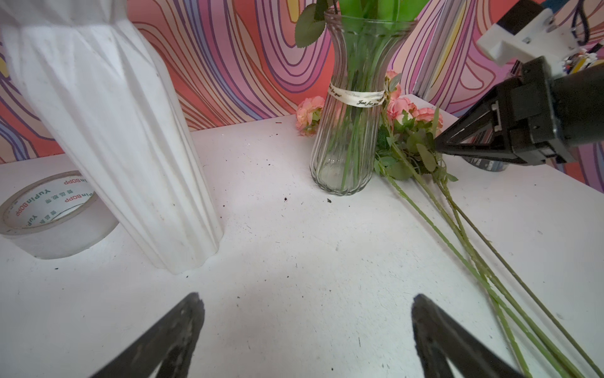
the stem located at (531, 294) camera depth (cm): 24.0
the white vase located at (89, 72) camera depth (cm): 11.3
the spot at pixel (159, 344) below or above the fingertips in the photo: below
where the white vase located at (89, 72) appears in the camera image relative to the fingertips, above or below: above
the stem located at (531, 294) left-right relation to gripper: right
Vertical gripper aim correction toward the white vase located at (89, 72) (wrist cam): up
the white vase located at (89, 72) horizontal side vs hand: left
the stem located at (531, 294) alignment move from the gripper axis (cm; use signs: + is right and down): [26.0, 12.4]
